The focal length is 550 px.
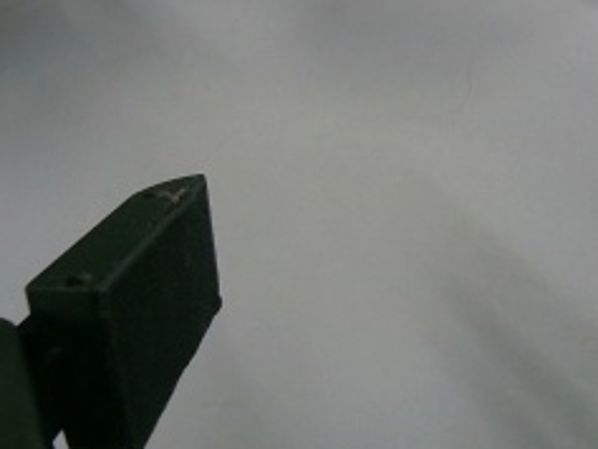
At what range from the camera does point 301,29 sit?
265 millimetres

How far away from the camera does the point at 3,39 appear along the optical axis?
0.362 metres

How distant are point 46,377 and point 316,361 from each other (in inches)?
4.28

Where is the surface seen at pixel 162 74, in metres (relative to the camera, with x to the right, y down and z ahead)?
(-0.066, -0.075, 0.285)

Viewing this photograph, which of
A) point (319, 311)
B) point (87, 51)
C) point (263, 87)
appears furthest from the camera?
point (87, 51)

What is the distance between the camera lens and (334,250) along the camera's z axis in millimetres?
192

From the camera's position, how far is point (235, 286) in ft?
0.655

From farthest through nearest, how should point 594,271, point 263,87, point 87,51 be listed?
1. point 87,51
2. point 263,87
3. point 594,271

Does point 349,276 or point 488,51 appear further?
point 488,51

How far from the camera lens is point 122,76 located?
29.5cm

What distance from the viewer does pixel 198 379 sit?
0.609 feet

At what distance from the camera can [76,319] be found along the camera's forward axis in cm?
7.1

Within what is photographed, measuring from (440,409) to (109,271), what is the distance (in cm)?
11.0

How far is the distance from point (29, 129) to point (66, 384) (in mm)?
257

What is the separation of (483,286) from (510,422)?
0.135ft

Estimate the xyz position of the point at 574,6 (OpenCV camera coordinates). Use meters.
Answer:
(0.113, -0.090, 0.210)

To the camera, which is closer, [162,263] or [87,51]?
[162,263]

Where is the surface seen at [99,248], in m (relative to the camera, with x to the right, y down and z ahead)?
(-0.027, 0.003, 0.081)

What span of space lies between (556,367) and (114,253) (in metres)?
0.121

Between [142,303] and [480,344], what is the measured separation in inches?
4.31

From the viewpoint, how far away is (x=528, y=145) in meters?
0.185

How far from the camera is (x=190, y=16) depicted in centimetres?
30.4

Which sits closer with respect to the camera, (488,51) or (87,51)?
(488,51)
